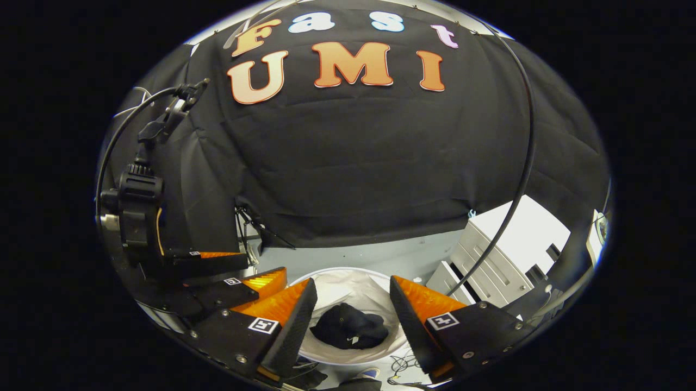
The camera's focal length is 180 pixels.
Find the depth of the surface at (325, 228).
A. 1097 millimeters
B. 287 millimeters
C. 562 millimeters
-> A
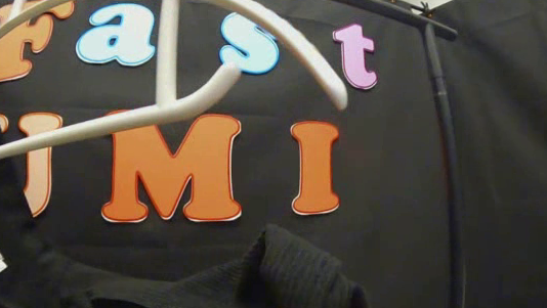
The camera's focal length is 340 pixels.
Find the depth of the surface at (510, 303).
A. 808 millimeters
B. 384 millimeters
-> A
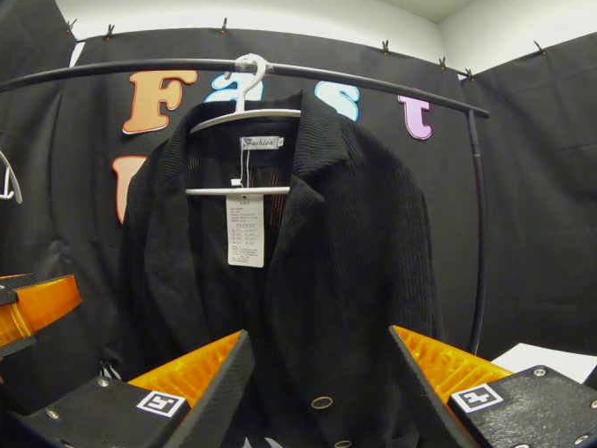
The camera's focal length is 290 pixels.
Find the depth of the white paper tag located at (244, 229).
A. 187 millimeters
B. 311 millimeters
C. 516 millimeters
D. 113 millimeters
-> B
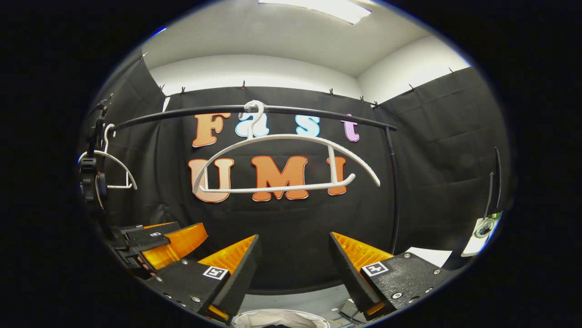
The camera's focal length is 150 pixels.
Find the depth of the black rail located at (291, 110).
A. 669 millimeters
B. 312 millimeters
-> B
